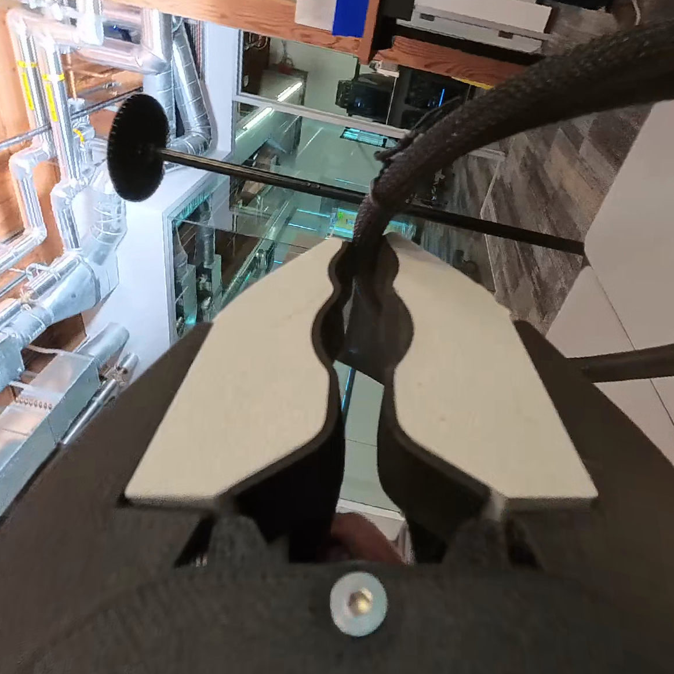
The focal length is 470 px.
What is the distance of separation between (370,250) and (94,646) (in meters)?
0.089

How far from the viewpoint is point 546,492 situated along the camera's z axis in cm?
6.5

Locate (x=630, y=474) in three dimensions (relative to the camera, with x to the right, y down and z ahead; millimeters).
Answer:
(42, 18, 66)

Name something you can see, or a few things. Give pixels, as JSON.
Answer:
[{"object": "braided black HDMI cable", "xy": [589, 66]}]

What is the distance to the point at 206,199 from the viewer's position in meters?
4.129

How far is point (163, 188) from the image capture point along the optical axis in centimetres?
345.7

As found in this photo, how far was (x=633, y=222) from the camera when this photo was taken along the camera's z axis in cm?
48.3

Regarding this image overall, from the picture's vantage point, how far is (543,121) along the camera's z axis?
0.079 metres

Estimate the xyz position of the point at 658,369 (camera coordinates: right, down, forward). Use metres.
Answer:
(0.105, 0.009, 0.148)

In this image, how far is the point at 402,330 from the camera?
94mm

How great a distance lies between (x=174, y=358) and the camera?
8.8cm

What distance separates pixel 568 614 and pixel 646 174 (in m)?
0.567

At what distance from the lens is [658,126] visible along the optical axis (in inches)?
18.18

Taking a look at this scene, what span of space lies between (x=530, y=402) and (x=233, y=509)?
0.048m
